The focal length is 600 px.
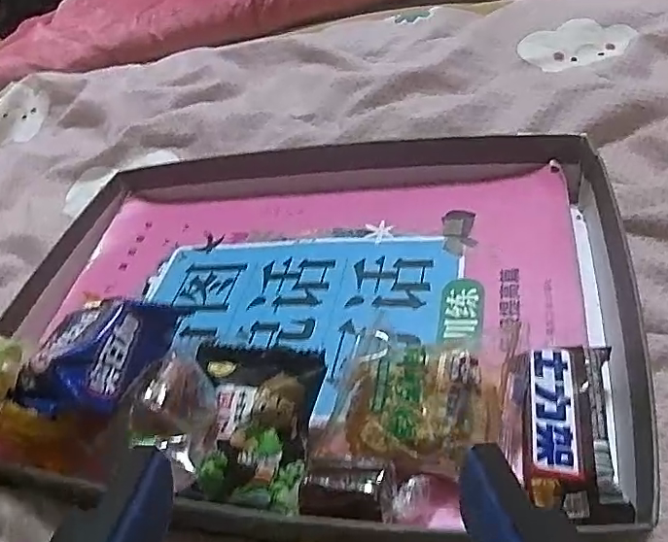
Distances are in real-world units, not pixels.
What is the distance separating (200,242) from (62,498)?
17.9 cm

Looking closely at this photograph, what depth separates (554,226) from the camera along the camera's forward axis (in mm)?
286

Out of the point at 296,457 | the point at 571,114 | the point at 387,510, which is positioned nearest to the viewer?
the point at 387,510

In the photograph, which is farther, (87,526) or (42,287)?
(42,287)

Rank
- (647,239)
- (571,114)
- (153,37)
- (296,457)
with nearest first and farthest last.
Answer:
1. (296,457)
2. (647,239)
3. (571,114)
4. (153,37)

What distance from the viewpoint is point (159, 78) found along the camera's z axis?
54.1 cm

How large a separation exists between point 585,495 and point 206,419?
0.133 meters

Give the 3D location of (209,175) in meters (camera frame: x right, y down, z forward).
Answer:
(-0.080, -0.062, 0.377)

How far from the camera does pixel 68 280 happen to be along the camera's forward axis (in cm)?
33.6

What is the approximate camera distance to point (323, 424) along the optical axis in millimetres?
216

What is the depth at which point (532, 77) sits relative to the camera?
39.3 centimetres

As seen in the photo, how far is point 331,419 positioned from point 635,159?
9.23 inches

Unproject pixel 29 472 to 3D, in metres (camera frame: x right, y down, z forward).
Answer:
(-0.119, 0.078, 0.202)

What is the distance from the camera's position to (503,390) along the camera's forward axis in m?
0.199

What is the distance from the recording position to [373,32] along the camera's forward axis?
51.5cm

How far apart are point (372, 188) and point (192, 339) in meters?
0.140

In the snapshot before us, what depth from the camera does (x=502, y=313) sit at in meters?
0.257

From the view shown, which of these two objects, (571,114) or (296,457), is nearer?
(296,457)

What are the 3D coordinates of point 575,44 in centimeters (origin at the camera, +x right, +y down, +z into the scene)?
(19.3, -18.3, 42.7)

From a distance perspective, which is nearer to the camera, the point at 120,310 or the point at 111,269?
the point at 120,310

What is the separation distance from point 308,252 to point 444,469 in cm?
16.2

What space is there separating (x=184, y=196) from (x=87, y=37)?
17.96 inches

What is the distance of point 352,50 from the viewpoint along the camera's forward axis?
498 mm
